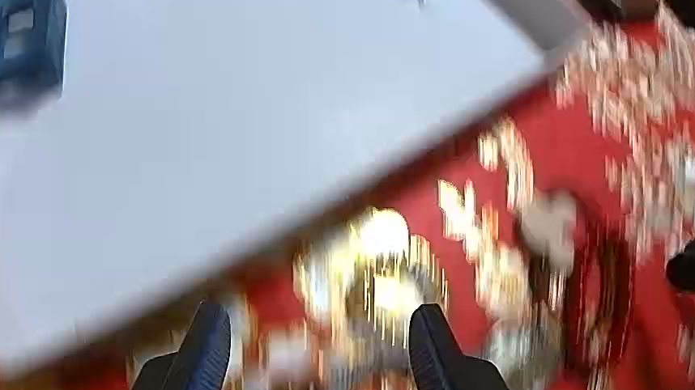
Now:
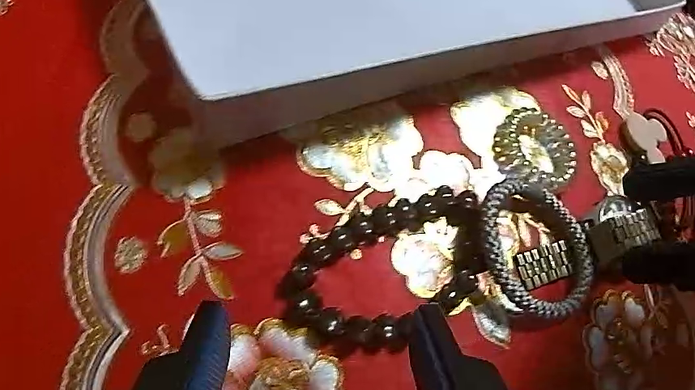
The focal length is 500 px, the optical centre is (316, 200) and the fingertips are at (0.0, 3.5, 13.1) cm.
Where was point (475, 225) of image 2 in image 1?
out of view
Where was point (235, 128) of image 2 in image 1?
[53, 363]
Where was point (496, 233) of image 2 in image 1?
out of view
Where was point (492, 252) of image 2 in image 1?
out of view
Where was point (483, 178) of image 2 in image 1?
[332, 354]
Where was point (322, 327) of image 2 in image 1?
out of view
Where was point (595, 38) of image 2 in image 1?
[481, 112]
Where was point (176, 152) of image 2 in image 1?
[15, 382]
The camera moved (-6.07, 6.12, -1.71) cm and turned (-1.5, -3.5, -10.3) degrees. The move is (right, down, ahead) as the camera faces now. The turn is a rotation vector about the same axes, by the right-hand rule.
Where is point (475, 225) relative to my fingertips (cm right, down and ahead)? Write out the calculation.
Same point in image 1: out of view, so can't triangulate
Depth by eye: about 18.7 cm
Right of the camera: about 6.2 cm
Down from the camera: about 1.0 cm
Offset = (right, down, depth) - fingertips = (6.2, 1.0, 18.7) - (0.0, 3.5, 13.1) = (6.2, -2.5, 5.6) cm
If I closed now, would that point be between the fingertips? no
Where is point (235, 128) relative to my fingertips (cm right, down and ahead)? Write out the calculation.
Same point in image 1: (53, 363)
Lens distortion: too large to triangulate
Depth by eye: about 17.2 cm
Right of the camera = (x - centre x) * depth / focal length = (235 - 316) * 17.2 / 500 = -2.8 cm
Down from the camera = (y - centre y) * depth / focal length = (128 - 200) * 17.2 / 500 = -2.5 cm
Offset = (right, down, depth) - fingertips = (-2.8, -2.5, 17.2) - (0.0, 3.5, 13.1) = (-2.8, -6.0, 4.1) cm
If I closed now, would that point be between the fingertips? no
